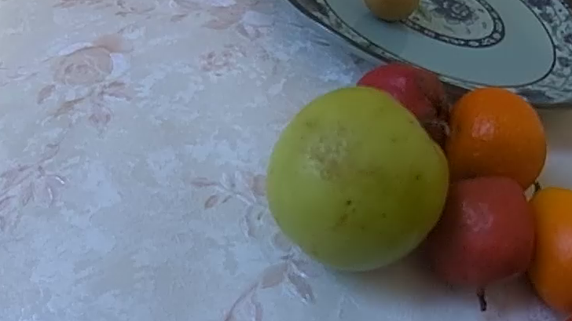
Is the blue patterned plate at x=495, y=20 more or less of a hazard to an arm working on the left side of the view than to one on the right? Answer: less
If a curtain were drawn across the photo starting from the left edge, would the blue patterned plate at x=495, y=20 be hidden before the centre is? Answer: no
